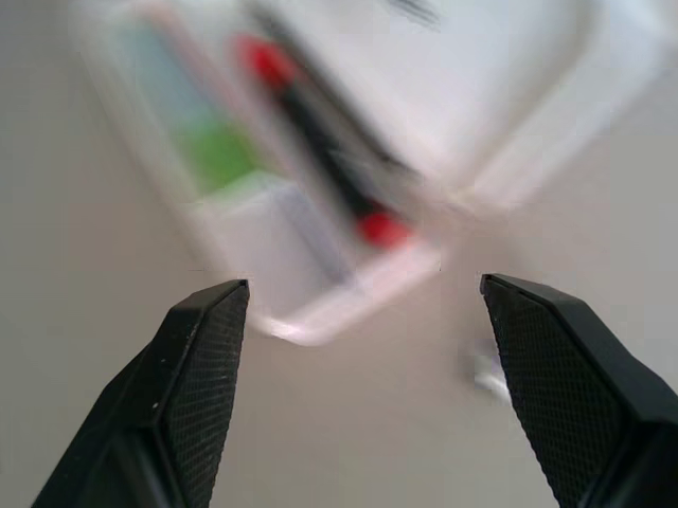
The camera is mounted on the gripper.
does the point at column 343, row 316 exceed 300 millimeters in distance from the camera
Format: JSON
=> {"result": false}
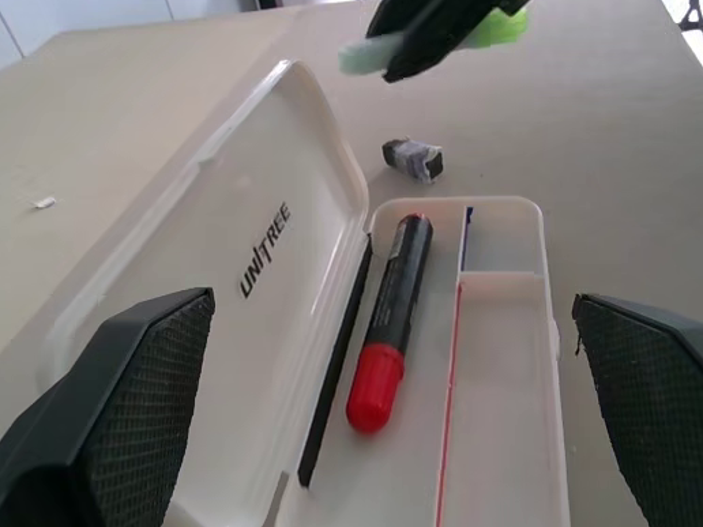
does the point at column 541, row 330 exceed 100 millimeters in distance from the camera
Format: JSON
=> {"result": true}
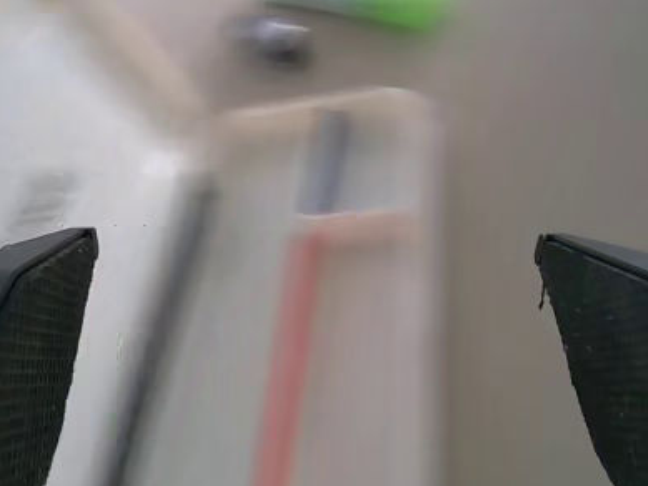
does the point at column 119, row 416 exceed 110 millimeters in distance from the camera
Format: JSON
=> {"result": true}
